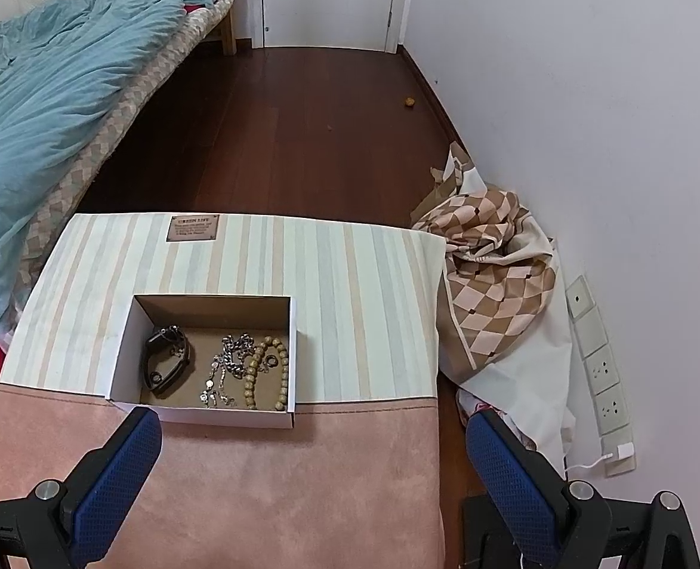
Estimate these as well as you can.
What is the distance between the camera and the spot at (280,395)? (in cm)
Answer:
That's 36.7 cm.
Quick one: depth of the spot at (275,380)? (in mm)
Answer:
381 mm.
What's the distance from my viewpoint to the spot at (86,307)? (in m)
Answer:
0.396 m.
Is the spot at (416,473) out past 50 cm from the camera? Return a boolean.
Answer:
False
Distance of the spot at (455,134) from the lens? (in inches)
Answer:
I'd estimate 56.1 in.
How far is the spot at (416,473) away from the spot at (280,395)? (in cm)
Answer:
roughly 16.6 cm
